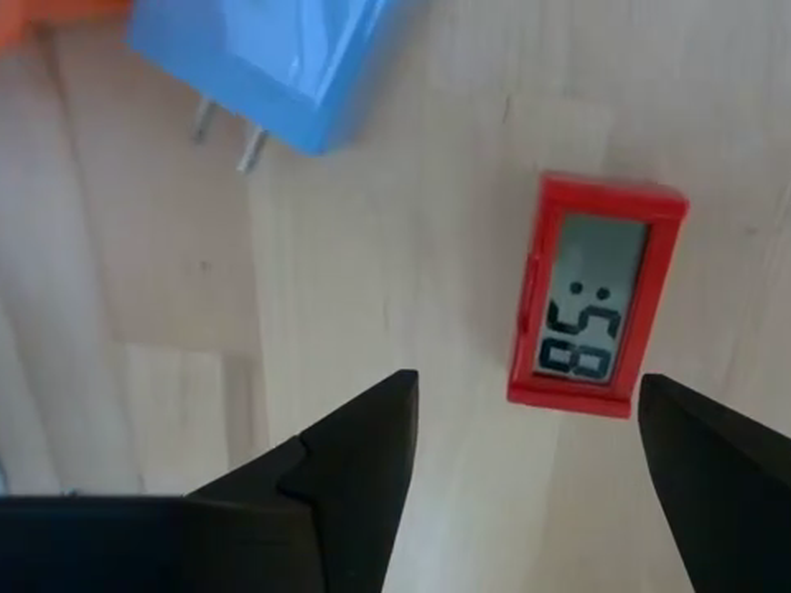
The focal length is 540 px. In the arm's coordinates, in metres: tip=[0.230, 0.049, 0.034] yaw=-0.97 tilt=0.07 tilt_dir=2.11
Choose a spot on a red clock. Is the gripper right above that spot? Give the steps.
Red clock: pixel (594, 295)
Spot straight below the gripper: (524, 329)
Offset right in the image ≈ 0.017 m
Offset up in the image ≈ 0.010 m
Image right, in the arm's axes = (cos(yaw), sin(yaw)) = (cos(-0.97), sin(-0.97)) = (0.565, -0.825)
Image up, in the arm's axes = (-sin(yaw), cos(yaw)) = (0.825, 0.565)
Move = offset right * image right + offset up * image up = 0.017 * (0.565, -0.825) + 0.010 * (0.825, 0.565) = (0.018, -0.008) m
Target = tip + move = (0.230, 0.049) + (0.018, -0.008) = (0.248, 0.041) m
Length of the move = sqrt(0.018^2 + (-0.008)^2) = 0.01970 m
Lined up (within 0.02 m)? 0.01970 < 0.02, so yes
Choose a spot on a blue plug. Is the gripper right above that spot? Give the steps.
Blue plug: pixel (267, 66)
Spot straight below the gripper: (524, 329)
Offset right in the image ≈ -0.054 m
Offset up in the image ≈ 0.064 m
Image right, in the arm's axes = (cos(yaw), sin(yaw)) = (cos(-0.97), sin(-0.97)) = (0.565, -0.825)
Image up, in the arm's axes = (-sin(yaw), cos(yaw)) = (0.825, 0.565)
Move = offset right * image right + offset up * image up = -0.054 * (0.565, -0.825) + 0.064 * (0.825, 0.565) = (0.022, 0.081) m
Target = tip + move = (0.230, 0.049) + (0.022, 0.081) = (0.252, 0.130) m
Length of the move = sqrt(0.022^2 + 0.081^2) = 0.084 m
Lined up (within 0.02 m)? 0.084 >= 0.02, so no
